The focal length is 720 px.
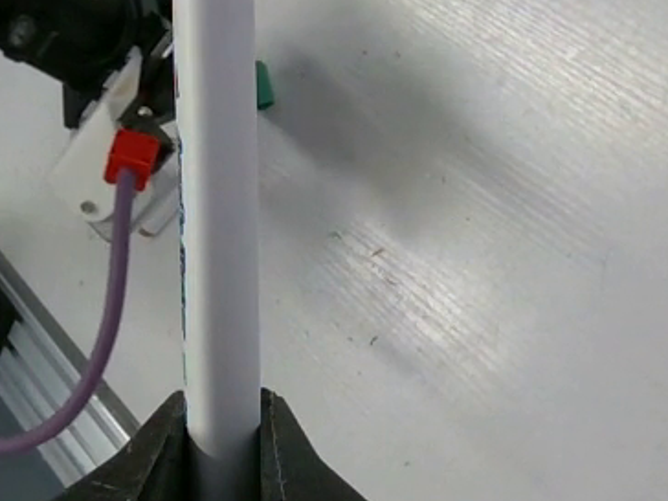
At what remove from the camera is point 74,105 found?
0.362 m

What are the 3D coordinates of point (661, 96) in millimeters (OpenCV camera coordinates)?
(151, -71, 362)

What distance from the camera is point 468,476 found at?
0.401m

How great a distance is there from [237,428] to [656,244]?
295 mm

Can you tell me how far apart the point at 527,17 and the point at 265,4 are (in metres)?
0.173

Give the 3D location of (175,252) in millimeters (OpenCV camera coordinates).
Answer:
(-116, 1, 518)

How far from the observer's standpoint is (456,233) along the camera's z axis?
41.0 centimetres

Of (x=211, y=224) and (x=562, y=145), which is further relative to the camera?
(x=562, y=145)

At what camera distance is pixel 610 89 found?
0.373 meters

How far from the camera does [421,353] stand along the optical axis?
418 mm

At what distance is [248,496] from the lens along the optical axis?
0.395 ft

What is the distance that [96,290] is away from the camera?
0.564 metres

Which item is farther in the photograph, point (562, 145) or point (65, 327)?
point (65, 327)

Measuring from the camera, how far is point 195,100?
11.0 cm

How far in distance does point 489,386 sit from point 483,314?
0.128ft

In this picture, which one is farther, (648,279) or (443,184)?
(443,184)

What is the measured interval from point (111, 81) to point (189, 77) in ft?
0.833
